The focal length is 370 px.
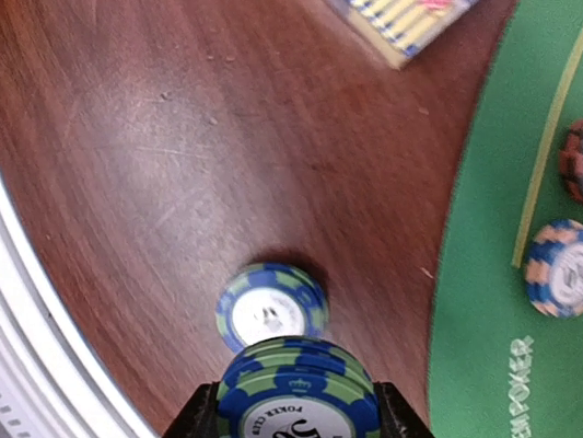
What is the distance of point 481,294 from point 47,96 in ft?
0.70

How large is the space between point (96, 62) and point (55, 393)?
179mm

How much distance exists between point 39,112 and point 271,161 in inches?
4.52

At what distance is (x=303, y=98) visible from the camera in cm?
13.5

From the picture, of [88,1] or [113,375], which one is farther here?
[113,375]

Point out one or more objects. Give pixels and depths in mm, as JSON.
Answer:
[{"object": "green mat", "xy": [503, 307], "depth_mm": 142}, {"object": "table", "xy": [98, 108], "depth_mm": 140}, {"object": "blue-green chip", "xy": [299, 400], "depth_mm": 74}]

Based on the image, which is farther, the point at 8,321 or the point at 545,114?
the point at 8,321

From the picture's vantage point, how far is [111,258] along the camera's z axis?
0.498ft

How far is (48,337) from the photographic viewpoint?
0.16 metres

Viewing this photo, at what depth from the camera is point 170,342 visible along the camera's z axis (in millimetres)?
157

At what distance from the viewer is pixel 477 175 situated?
133mm

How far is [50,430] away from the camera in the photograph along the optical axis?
0.17m

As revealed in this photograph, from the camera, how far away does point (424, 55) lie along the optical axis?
129mm

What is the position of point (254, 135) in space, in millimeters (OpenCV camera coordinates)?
(-14, -32, 139)

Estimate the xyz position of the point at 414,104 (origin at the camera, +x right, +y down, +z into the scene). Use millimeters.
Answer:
(47, -43, 132)

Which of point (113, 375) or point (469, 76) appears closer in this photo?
point (469, 76)

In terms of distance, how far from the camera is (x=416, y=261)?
14.3cm

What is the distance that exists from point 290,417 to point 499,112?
0.13 m
